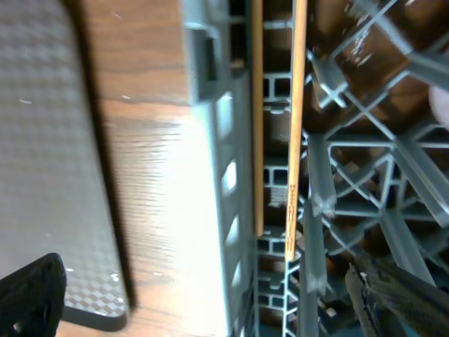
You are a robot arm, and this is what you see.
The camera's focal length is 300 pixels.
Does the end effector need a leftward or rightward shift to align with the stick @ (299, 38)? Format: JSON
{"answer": "right"}

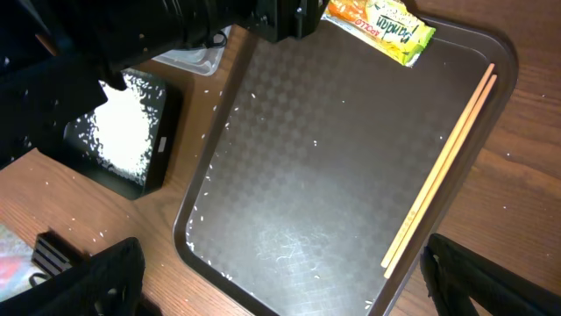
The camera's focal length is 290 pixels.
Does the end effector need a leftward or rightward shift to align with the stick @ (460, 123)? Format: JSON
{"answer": "right"}

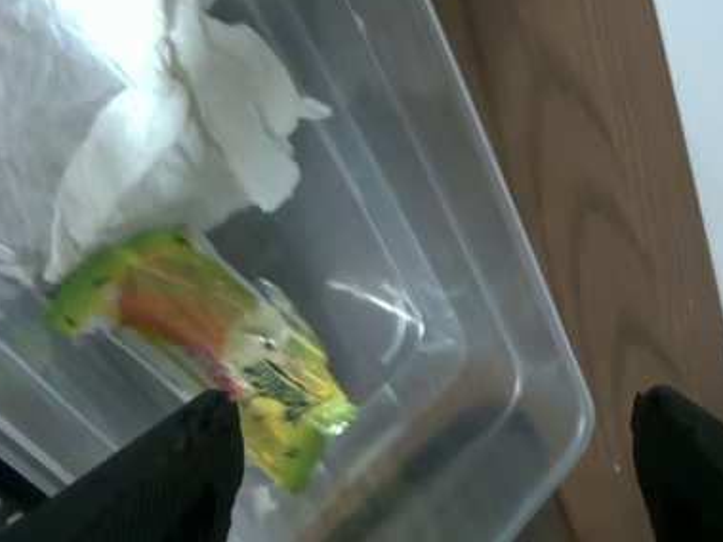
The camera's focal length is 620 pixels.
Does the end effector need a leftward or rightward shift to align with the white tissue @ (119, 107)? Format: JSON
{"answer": "left"}

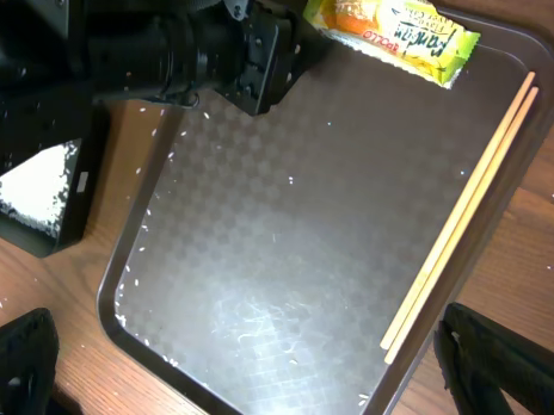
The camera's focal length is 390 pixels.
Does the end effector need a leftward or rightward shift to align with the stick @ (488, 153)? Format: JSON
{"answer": "right"}

